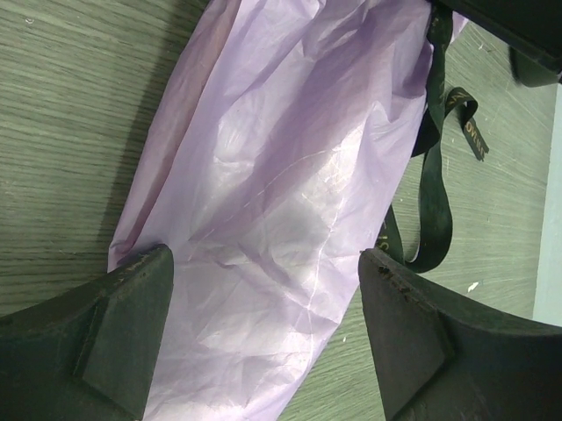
Is the point at (539, 276) less than 30 cm from the camera? (Y/N)
=> N.
Could you work out the distance between the point at (479, 286) and the point at (500, 103)? Give it in centimeters. Reply in plain English.
=> That's roughly 20.7 cm.
Which has the larger distance to the camera, the point at (500, 103) or the point at (21, 46)? Reply in plain English.
=> Farther: the point at (500, 103)
Determine whether the point at (442, 217) is positioned farther from the camera than the point at (266, 150). (Y/N)
=> Y.
Quick one: depth of the point at (479, 286)? Give it in centimeters. Reply in plain English.
=> It's 42.6 cm away.
Estimate the distance between the camera and the point at (117, 301). Give it in centimeters. Reply in plain English.
=> Depth: 9.4 cm.
